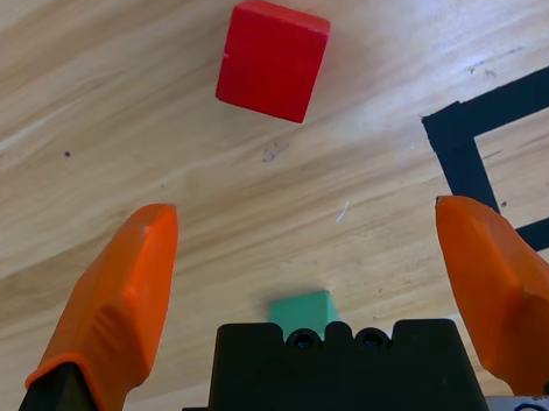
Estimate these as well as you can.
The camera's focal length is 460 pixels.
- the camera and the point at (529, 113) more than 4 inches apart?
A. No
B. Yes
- B.
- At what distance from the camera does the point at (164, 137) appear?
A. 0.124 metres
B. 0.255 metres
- B.
